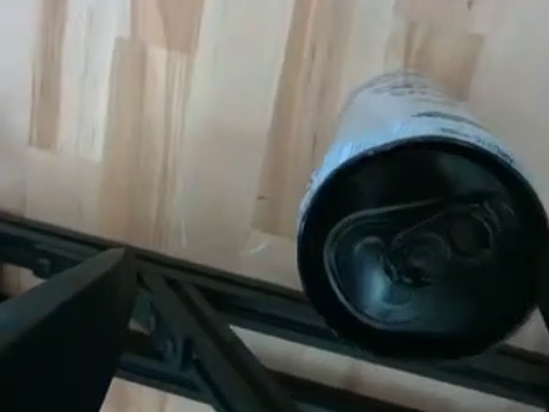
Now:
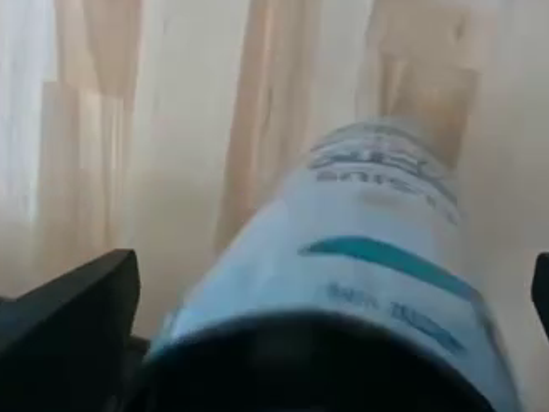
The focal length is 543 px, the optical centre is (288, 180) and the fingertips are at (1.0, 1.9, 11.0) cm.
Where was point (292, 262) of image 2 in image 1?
[411, 120]
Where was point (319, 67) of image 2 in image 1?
[355, 29]
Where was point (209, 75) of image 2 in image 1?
[262, 33]
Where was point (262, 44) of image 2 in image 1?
[309, 6]
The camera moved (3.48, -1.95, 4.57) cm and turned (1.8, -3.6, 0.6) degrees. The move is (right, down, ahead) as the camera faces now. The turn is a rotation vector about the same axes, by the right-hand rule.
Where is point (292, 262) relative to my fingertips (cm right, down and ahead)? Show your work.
In image 1: (411, 120)
Lens distortion: small
Corrected for the turn = (411, 120) rotated by (-1.8, 3.6, -0.6) degrees = (446, 135)
Parallax in x = 446 - 292 = 154 px
Pixels from centre = 446 - 288 = 158 px
Depth = (focal length * move right - pixels from centre * move ahead) / parallax = (543 * 3.48 - 158 * 4.57) / 154 = (1889.64 - 722.06) / 154 = 1167.58 / 154 = 7.6 cm
Right of the camera = (x - centre x) * depth / focal length = (292 - 288) * 7.6 / 543 = 0.1 cm
Down from the camera = (y - centre y) * depth / focal length = (262 - 180) * 7.6 / 543 = 1.1 cm
From the fingertips = (right, down, depth) - fingertips = (0.1, 1.1, 7.6) - (1.0, 1.9, 11.0) = (-0.9, -0.8, -3.4) cm
Between the fingers? no
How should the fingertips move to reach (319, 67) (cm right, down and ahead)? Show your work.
In image 1: (355, 29)
Lens distortion: small
Corrected for the turn = (355, 29) rotated by (-1.8, 3.6, -0.6) degrees = (388, 45)
Parallax in x = 388 - 319 = 69 px
Pixels from centre = 388 - 288 = 100 px
Depth = (focal length * move right - pixels from centre * move ahead) / parallax = (543 * 3.48 - 100 * 4.57) / 69 = (1889.64 - 457) / 69 = 1432.64 / 69 = 20.8 cm
Right of the camera = (x - centre x) * depth / focal length = (319 - 288) * 20.8 / 543 = 1.2 cm
Down from the camera = (y - centre y) * depth / focal length = (67 - 180) * 20.8 / 543 = -4.3 cm
From the fingertips = (right, down, depth) - fingertips = (1.2, -4.3, 20.8) - (1.0, 1.9, 11.0) = (0.2, -6.2, 9.8) cm
Between the fingers? no
